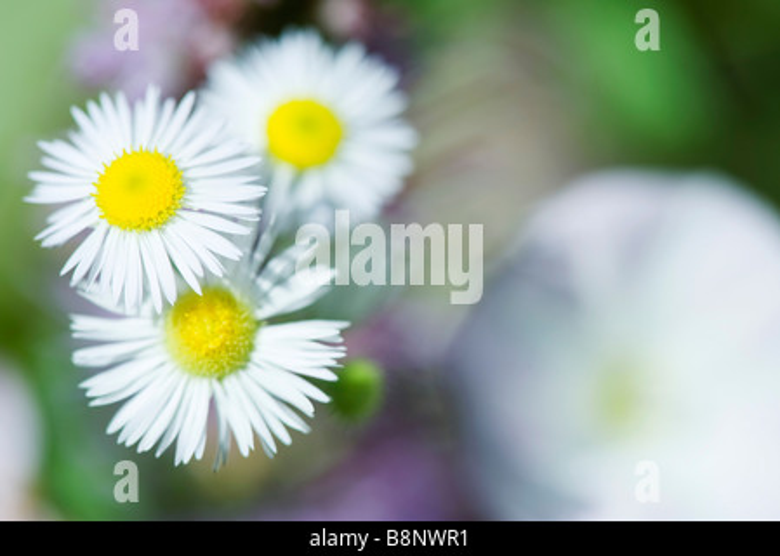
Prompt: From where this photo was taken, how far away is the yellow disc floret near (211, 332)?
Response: Relative to the camera, the yellow disc floret near (211, 332) sits at a depth of 93 millimeters.

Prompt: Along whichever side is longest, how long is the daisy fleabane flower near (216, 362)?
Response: In real life, the daisy fleabane flower near (216, 362) is about 17 millimeters long.

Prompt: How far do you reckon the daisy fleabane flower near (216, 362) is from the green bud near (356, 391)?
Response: A string stretched from the daisy fleabane flower near (216, 362) to the green bud near (356, 391) would measure 14 millimeters.

